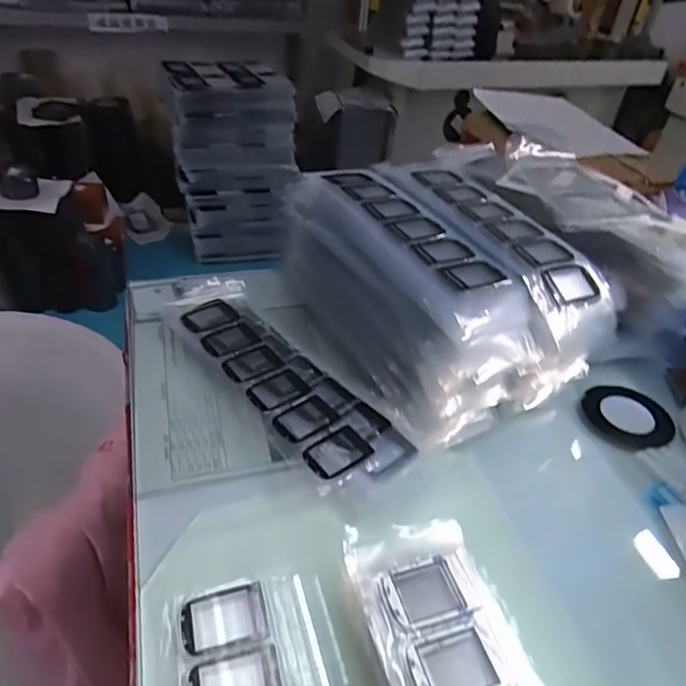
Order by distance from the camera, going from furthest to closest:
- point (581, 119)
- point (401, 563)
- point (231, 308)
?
point (581, 119) → point (231, 308) → point (401, 563)

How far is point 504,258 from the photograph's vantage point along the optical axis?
0.474 meters

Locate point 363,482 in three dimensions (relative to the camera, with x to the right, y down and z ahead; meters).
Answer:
(0.015, 0.105, 0.409)

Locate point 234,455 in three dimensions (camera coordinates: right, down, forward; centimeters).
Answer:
(-8.8, 9.2, 44.0)

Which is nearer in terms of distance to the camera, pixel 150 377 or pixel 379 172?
pixel 150 377

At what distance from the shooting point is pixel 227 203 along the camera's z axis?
206.4cm

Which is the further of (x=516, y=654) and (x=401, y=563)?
(x=401, y=563)

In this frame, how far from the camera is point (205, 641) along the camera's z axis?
325mm

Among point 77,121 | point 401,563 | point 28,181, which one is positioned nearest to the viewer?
point 401,563

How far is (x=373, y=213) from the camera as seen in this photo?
1.681 ft

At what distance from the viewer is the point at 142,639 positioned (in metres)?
0.326

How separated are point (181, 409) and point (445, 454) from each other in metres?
0.227

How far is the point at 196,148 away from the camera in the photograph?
193.2 centimetres

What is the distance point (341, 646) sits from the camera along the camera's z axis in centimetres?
30.9

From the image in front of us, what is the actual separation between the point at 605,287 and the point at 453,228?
148mm

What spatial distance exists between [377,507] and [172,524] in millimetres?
149

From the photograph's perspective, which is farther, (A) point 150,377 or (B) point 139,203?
(B) point 139,203

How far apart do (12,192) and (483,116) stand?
140.7cm

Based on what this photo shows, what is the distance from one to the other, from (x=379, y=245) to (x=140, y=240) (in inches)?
74.31

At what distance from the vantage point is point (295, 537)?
378 mm

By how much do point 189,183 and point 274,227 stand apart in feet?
1.179

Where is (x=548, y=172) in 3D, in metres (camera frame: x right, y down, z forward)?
(0.247, -0.204, 0.653)

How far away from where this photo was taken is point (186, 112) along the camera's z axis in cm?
199.0
